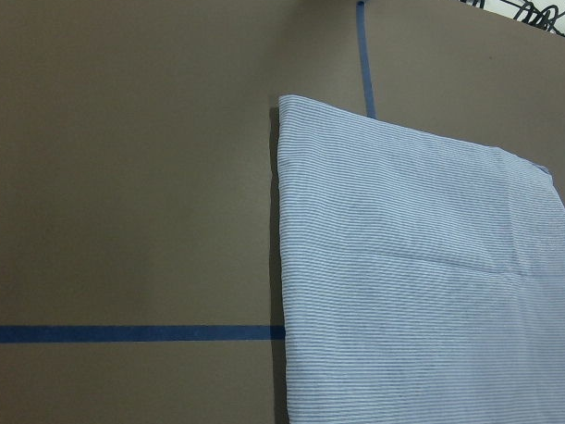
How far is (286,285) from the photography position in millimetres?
322

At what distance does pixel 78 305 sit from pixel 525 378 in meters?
0.365

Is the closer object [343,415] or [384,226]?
[343,415]

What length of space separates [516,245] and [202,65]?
1.132ft

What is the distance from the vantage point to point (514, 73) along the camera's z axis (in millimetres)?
531

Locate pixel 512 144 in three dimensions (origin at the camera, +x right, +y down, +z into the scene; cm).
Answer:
(25.7, -7.5, 48.0)

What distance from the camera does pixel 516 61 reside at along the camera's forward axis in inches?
21.34

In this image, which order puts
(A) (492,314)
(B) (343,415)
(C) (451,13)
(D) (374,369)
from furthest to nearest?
(C) (451,13)
(A) (492,314)
(D) (374,369)
(B) (343,415)

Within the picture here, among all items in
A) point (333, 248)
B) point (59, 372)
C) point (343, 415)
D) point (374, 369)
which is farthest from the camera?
point (333, 248)

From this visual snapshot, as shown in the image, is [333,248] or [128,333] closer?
[128,333]

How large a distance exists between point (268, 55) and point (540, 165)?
329 millimetres

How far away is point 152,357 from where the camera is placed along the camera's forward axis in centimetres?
27.4

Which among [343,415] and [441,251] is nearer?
[343,415]

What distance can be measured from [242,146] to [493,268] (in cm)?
26.0

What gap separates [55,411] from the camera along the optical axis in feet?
0.806

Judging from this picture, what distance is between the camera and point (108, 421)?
0.830 feet

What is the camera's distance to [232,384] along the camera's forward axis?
0.935ft

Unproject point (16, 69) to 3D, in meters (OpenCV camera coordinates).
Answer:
(-0.190, -0.101, 0.306)

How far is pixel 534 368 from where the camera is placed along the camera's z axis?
380 millimetres

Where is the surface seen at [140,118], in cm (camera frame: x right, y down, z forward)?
(-10.8, -7.1, 32.8)

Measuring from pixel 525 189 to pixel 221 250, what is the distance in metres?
0.341

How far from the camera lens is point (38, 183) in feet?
0.937

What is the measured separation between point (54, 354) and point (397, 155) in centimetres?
32.1
